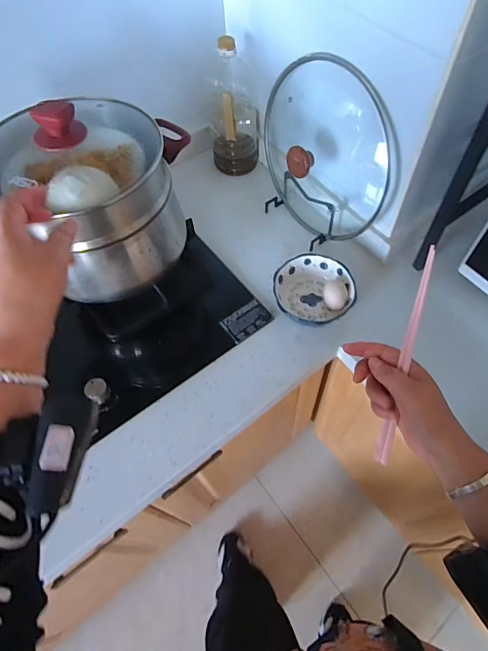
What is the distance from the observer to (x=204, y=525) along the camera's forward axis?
1298 mm

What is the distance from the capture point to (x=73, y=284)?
0.66 metres

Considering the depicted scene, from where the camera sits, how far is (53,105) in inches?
20.46

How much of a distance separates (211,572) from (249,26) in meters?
1.40

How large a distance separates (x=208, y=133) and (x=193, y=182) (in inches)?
4.71

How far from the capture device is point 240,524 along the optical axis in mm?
1317

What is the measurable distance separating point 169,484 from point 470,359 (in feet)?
1.92

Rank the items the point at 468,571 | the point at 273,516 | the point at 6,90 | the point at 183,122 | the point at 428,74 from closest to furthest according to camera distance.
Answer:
the point at 468,571 → the point at 428,74 → the point at 6,90 → the point at 183,122 → the point at 273,516

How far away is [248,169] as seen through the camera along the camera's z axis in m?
0.97

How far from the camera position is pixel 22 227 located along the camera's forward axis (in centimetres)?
33.6

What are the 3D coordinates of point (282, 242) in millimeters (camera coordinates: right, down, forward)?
(87, -184, 871)

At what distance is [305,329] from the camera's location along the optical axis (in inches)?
29.09

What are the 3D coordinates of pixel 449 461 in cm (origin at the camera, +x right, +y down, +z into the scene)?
(18.9, 12.2, 36.3)

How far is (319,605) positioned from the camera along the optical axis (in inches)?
48.16

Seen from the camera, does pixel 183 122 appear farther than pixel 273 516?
No

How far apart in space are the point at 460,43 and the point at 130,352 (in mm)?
783

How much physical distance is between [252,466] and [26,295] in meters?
1.17

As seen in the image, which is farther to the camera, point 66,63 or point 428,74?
point 66,63

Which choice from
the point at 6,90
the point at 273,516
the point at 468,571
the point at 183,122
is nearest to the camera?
the point at 468,571

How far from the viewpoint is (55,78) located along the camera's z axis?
2.643 feet

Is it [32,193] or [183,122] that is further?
[183,122]

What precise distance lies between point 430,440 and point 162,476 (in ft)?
1.36

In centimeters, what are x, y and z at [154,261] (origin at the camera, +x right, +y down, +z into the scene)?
(-14.4, -10.9, 68.8)
